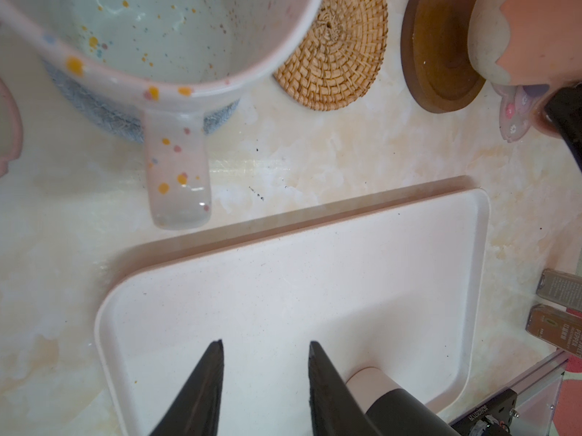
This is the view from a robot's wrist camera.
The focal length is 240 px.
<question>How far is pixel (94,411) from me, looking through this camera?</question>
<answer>about 0.152 metres</answer>
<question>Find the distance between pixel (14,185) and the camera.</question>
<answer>about 0.112 metres</answer>
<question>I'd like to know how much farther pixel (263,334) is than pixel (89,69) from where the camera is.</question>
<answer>about 0.153 metres</answer>
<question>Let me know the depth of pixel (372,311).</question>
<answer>about 0.256 metres</answer>
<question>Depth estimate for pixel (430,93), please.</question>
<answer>about 0.220 metres</answer>
